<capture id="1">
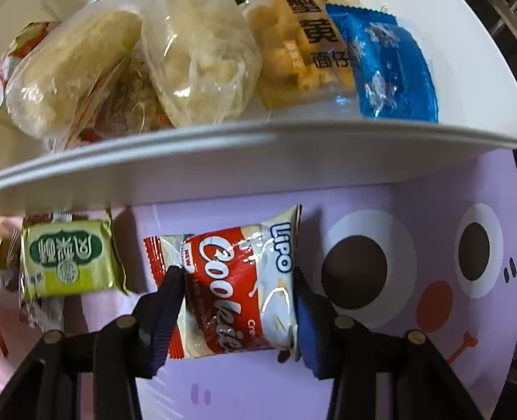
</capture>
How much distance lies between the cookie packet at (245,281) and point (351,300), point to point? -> roughly 63 mm
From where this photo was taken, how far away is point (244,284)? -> roughly 103 mm
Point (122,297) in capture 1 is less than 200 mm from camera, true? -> yes
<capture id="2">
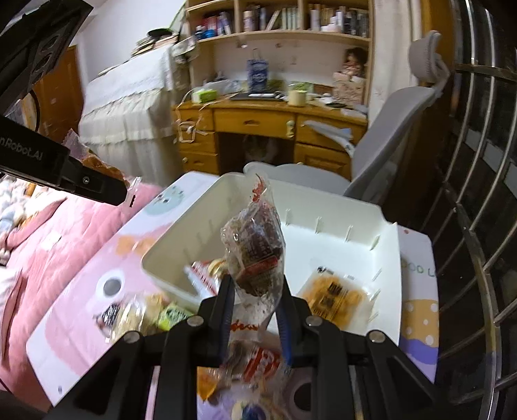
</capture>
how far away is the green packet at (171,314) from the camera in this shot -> roughly 231 mm
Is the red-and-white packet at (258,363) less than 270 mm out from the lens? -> yes
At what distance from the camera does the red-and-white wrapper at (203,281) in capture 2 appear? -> roughly 249 mm
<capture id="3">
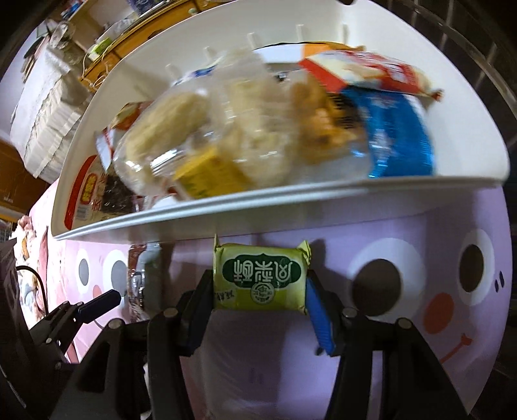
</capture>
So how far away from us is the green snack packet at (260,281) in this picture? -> roughly 104 mm
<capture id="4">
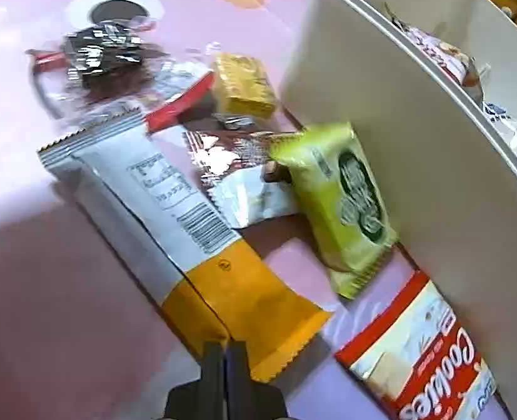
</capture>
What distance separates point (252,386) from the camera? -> roughly 90 mm
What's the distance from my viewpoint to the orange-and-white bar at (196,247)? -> roughly 141 mm
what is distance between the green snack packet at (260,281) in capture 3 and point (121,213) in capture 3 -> roughly 138 mm
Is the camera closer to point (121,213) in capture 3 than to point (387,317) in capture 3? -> no
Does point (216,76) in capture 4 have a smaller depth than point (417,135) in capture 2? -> yes
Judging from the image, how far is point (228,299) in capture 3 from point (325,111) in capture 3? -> roughly 115 mm
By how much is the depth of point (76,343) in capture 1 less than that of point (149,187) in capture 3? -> 35 mm
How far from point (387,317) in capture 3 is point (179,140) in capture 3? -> roughly 170 mm
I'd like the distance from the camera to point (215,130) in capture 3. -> roughly 96 mm
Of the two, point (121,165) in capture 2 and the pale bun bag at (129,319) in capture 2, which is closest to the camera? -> the pale bun bag at (129,319) in capture 2
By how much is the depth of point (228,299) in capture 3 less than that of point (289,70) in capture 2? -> 1163 mm
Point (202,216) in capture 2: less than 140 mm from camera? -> no
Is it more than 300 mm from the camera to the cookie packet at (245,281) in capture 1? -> no
